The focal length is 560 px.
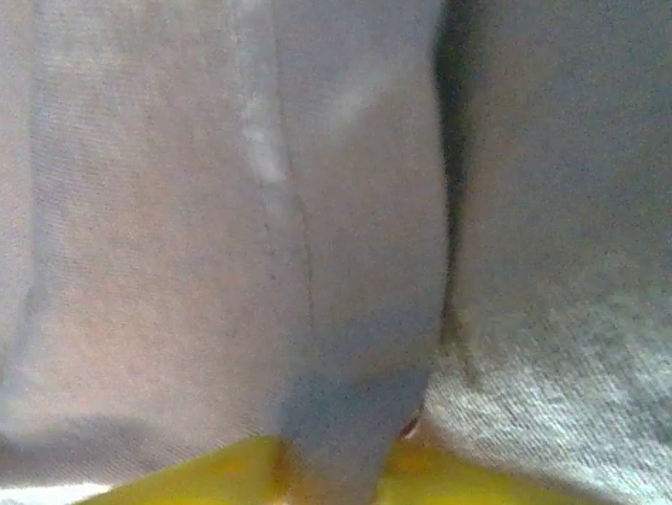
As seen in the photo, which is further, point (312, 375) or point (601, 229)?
point (312, 375)

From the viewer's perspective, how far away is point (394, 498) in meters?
0.07

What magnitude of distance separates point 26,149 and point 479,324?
0.08 meters

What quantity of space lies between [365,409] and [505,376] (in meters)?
0.02

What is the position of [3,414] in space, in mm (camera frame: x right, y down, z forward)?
(-86, 42, 139)

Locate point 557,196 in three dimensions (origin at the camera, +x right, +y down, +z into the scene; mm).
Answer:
(25, -6, 63)

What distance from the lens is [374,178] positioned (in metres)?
0.07

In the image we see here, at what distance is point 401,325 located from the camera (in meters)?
0.07

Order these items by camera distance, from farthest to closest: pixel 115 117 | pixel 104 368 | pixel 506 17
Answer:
pixel 104 368 → pixel 115 117 → pixel 506 17

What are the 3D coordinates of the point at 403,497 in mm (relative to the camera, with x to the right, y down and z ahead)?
(8, 31, 69)

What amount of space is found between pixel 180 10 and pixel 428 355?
0.05 metres

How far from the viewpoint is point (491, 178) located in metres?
0.06

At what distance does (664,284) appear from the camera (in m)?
0.06

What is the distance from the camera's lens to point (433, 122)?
0.06 m

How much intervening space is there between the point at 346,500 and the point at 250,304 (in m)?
0.03

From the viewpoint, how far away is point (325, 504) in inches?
3.24

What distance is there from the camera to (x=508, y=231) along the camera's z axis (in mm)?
67

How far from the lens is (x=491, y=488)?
71mm

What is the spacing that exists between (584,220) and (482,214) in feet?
0.04

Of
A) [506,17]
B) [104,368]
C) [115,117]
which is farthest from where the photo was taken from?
[104,368]

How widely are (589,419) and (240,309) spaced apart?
0.05m

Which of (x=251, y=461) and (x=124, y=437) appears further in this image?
(x=124, y=437)

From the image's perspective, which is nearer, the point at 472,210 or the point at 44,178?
the point at 472,210
